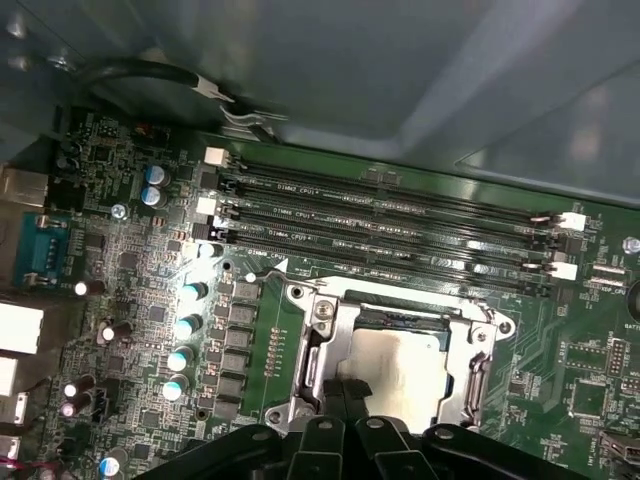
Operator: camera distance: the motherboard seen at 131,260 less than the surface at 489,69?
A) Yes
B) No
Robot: B
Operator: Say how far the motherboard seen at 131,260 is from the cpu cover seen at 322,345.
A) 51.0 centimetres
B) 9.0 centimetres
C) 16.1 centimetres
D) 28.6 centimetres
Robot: B
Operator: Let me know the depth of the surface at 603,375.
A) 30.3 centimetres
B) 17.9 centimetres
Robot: B
